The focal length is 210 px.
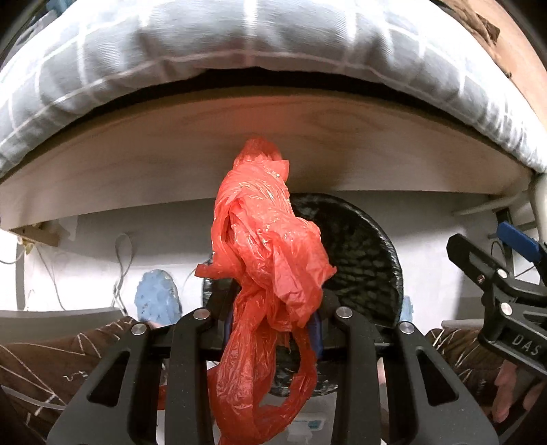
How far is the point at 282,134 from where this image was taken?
0.17 m

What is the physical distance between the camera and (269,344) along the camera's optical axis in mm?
76

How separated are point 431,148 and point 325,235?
0.21 meters

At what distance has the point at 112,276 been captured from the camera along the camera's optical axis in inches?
18.01

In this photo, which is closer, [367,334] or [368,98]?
[367,334]

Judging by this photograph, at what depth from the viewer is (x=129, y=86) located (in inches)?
3.03

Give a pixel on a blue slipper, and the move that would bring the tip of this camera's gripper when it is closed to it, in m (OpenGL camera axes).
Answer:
(156, 301), offset (-0.259, -0.137, -0.269)

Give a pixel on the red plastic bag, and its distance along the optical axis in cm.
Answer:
(267, 259), 8.0 cm

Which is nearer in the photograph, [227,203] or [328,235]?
[227,203]

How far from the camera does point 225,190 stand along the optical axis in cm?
10.2

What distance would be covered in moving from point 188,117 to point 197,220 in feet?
1.35

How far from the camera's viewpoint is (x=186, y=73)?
0.264ft

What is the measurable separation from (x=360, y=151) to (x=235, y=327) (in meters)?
0.20

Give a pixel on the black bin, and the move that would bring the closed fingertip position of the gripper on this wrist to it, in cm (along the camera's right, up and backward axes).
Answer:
[362,246], offset (14.4, 0.0, -18.1)

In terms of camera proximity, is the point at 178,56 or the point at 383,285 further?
the point at 383,285

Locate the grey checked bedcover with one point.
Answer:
(239, 41)

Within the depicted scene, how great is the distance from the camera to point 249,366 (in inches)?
2.38

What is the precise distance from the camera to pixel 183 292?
46.5 centimetres

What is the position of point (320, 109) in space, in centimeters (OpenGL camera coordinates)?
(3.7, 8.6, -13.8)

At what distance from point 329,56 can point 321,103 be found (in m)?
0.06

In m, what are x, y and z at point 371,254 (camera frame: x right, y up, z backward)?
(0.157, -0.047, -0.302)
